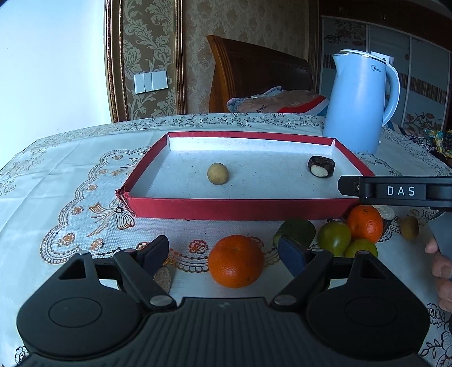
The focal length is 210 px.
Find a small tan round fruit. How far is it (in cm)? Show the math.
Location: (217, 172)
Edges: (207, 173), (228, 173)
Size in the image = 228 - 207 = 21 px
Actual size: about 2.8 cm
Depth = focal length * actual size / size in the image = 210 * 2.8 / 21 = 28.0 cm
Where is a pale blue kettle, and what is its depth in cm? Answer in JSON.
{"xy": [356, 113], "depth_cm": 37.4}
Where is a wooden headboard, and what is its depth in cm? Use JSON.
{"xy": [247, 69], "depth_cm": 124.6}
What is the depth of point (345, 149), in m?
0.324
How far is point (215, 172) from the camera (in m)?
0.265
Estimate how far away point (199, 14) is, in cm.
90.5
